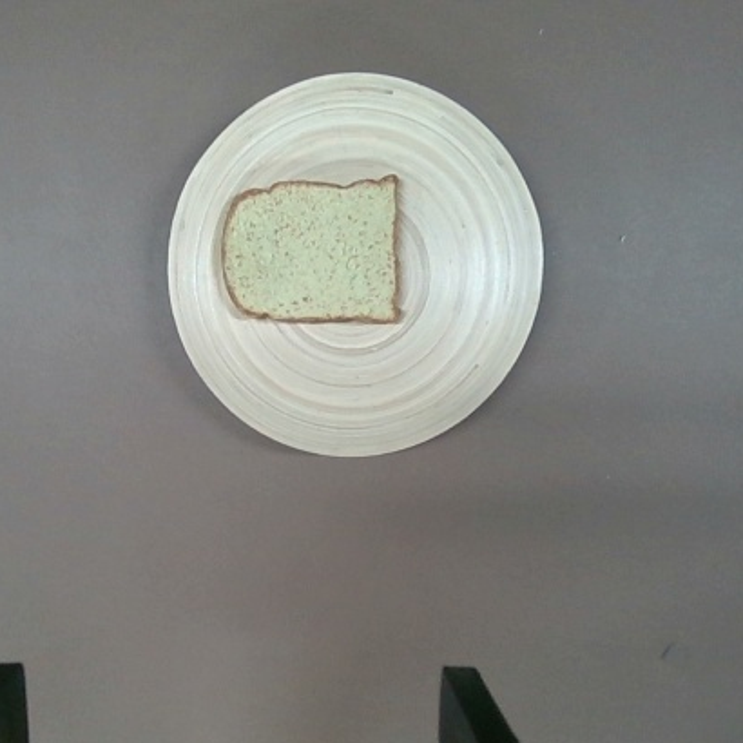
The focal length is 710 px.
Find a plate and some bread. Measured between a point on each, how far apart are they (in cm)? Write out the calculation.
Plate: at (453, 325), depth ≈ 58.6 cm
Bread: at (314, 249), depth ≈ 56.8 cm
Gap in the image plane ≈ 13.1 cm
Depth gap = 58.6 - 56.8 = 1.8 cm
Distance = √(gap in the image plane² + depth gap²) = √(13.1² + 1.8²) = 13.2 cm
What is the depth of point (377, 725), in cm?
67.3
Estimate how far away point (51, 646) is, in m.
0.671
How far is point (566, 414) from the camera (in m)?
0.619
